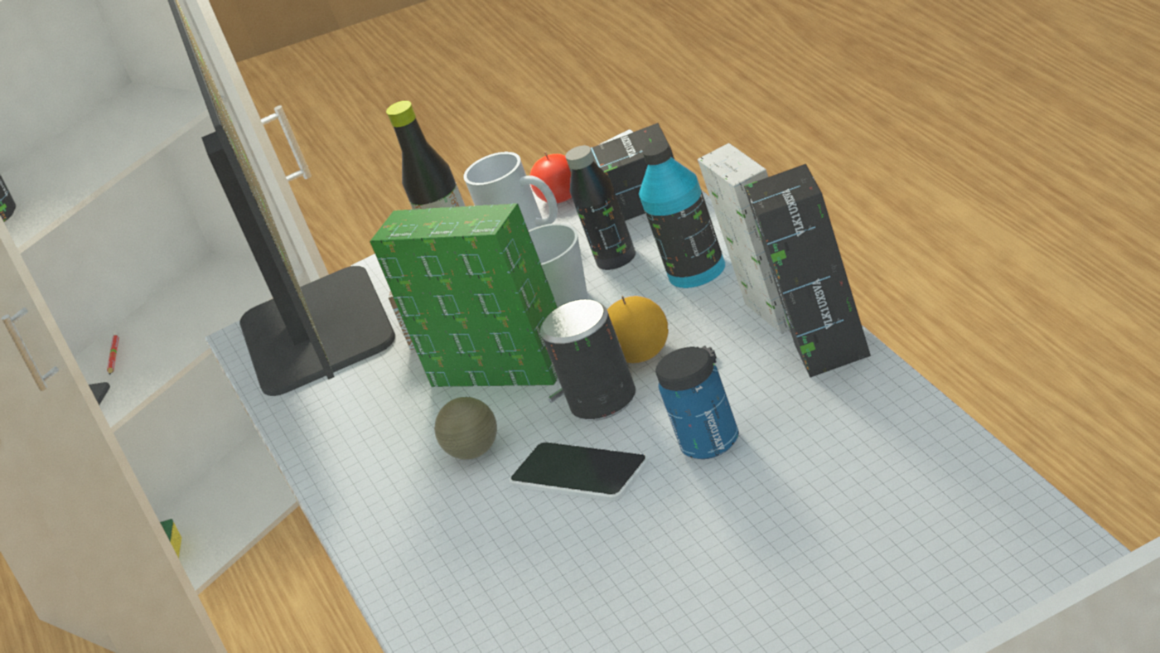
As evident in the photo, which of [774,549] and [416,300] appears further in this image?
[416,300]

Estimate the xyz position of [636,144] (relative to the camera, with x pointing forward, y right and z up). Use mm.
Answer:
(2783, 68, 219)

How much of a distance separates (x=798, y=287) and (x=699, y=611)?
1.243 feet

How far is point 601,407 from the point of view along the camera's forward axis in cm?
243.7

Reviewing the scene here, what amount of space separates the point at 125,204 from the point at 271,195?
0.849 ft

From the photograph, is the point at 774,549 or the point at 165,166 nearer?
the point at 774,549

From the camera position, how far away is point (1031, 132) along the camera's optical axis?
12.835ft

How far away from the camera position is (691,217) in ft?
8.428

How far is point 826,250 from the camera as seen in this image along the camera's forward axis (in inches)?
91.40

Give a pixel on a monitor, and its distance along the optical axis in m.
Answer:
[328,298], 2.837 m

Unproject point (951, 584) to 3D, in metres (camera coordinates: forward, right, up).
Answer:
(2.060, 0.331, -0.230)

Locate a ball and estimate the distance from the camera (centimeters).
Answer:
[466,428], 242.3 centimeters

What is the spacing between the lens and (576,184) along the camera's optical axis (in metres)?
2.652

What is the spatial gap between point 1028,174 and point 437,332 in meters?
1.557

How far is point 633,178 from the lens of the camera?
108.70 inches

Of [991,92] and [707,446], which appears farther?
[991,92]

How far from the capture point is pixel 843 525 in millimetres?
2176

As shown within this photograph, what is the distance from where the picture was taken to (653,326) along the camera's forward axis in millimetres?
2481

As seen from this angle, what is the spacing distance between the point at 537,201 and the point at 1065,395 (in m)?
0.874
